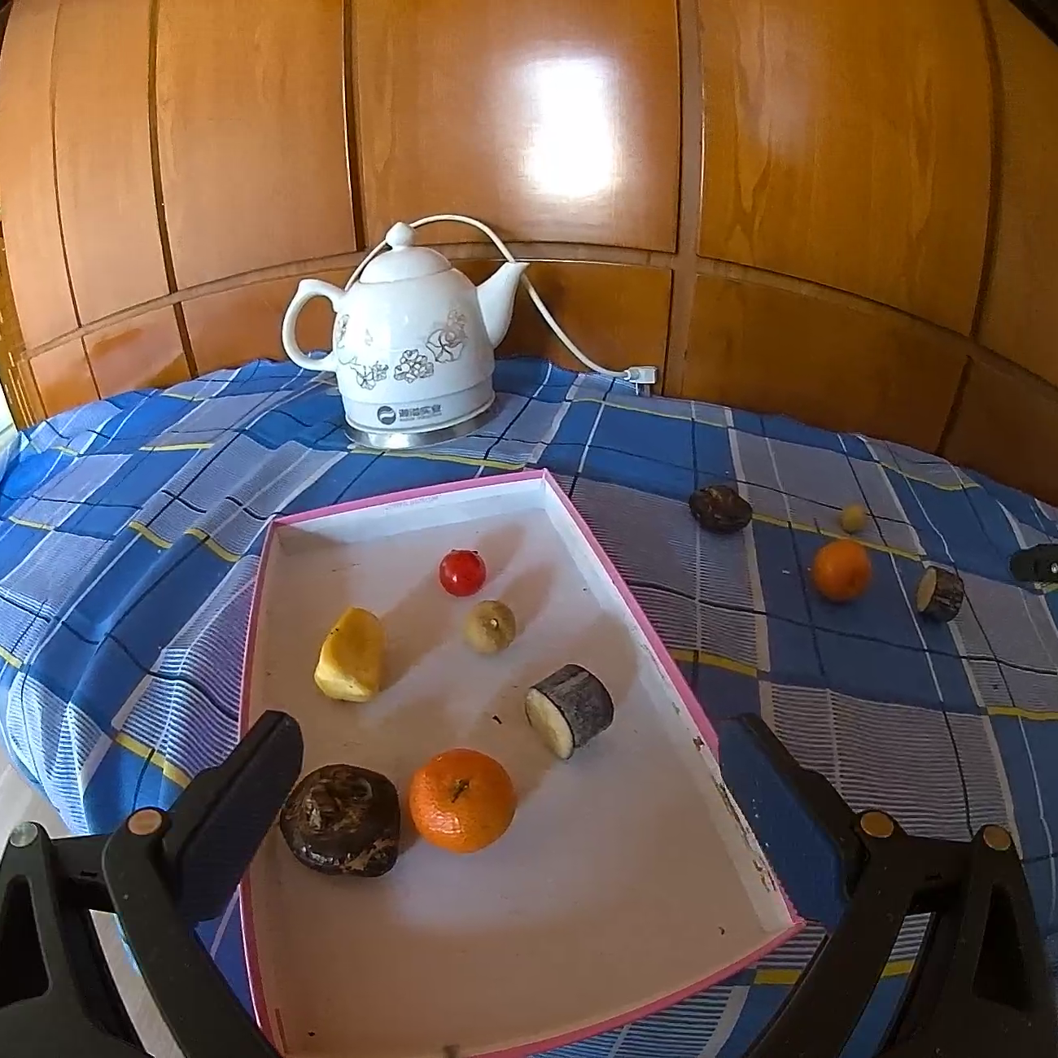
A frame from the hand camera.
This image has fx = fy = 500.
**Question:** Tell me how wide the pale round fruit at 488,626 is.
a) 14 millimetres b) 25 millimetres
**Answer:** b

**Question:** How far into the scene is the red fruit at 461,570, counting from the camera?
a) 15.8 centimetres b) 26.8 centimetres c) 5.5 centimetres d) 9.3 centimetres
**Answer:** b

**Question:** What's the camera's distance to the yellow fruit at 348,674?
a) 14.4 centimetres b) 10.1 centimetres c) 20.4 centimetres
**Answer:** c

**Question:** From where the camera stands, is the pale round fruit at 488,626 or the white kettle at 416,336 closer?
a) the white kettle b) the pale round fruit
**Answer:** b

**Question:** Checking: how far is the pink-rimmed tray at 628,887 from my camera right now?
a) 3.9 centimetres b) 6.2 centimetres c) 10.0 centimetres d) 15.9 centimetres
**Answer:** d

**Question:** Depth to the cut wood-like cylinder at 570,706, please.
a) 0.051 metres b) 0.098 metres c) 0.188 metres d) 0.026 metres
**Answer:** c

